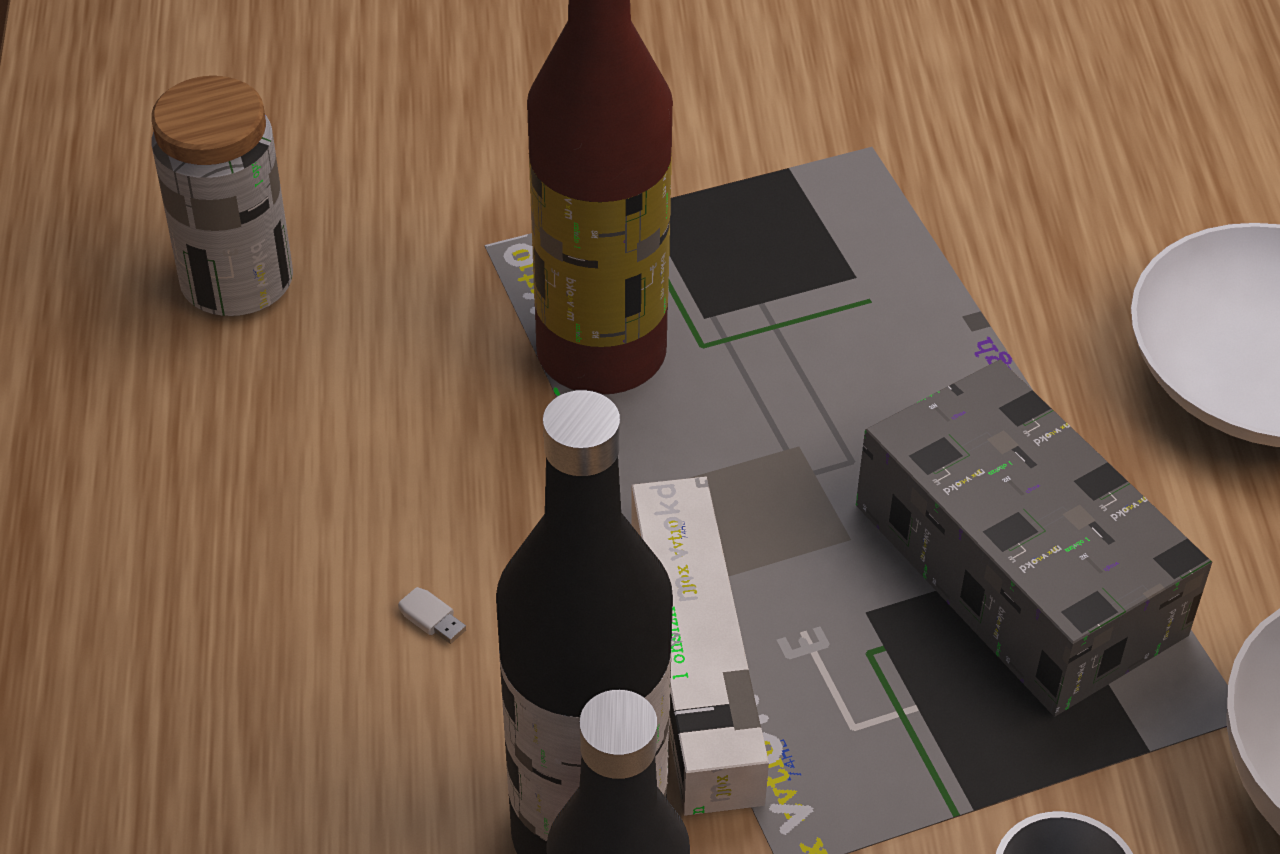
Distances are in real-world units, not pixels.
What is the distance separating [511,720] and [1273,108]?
0.735 meters

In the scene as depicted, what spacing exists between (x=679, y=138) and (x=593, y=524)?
0.579 meters

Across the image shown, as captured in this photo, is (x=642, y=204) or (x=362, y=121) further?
(x=362, y=121)

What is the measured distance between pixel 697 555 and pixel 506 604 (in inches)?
9.03

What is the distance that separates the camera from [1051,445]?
1.199 m

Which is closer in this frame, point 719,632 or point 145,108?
point 719,632

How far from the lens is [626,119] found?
3.817ft

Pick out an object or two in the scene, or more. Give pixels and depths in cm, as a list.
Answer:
- bottle (577, 617): 94.6 cm
- plug (431, 615): 119.6 cm

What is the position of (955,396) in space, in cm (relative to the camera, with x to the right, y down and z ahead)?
(16.8, -1.6, 122.2)

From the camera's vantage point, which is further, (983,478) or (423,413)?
(423,413)

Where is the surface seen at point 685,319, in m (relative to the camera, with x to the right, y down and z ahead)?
(0.027, -0.063, 1.347)

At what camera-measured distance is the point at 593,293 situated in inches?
49.04

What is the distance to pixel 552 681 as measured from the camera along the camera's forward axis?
3.174ft

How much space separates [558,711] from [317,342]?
16.51 inches

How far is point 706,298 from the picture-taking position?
1.359 meters

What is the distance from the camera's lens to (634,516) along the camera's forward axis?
1.215 metres

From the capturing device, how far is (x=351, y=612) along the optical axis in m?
1.206

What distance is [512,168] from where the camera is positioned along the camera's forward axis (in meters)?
1.434
